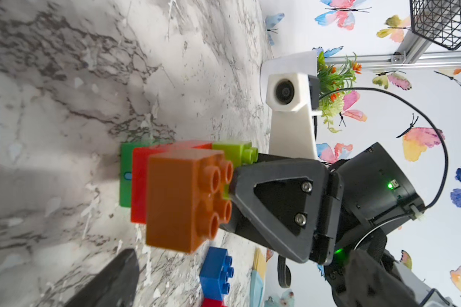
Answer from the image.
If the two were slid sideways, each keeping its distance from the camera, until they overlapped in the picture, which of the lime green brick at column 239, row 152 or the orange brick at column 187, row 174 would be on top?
the orange brick
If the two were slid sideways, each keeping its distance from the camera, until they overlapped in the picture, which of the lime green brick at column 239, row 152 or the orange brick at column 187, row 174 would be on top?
the orange brick
